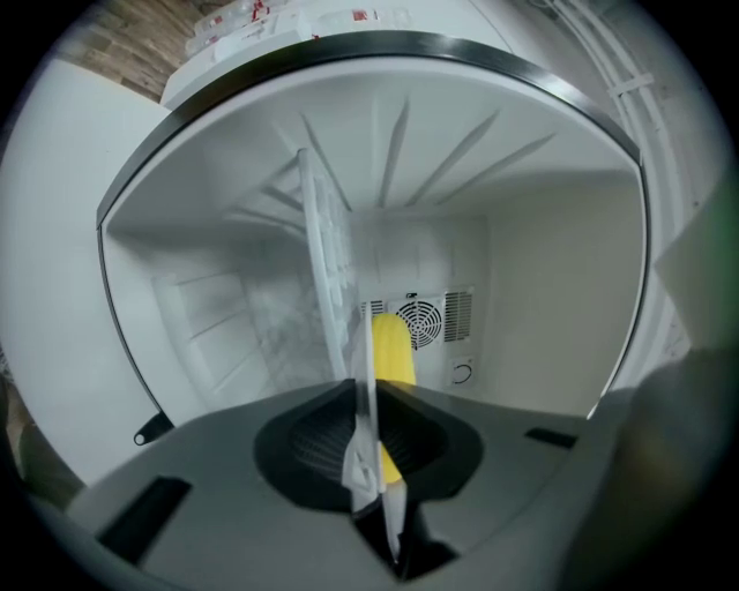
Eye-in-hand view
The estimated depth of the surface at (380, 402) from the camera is 9.6 cm.
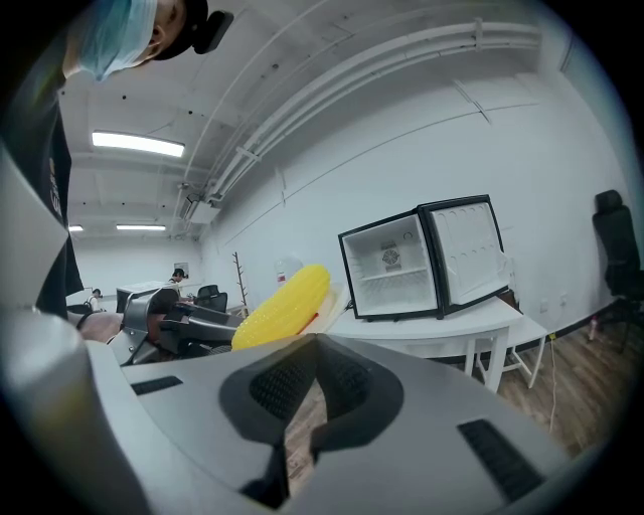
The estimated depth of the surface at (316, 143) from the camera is 162.2 cm.
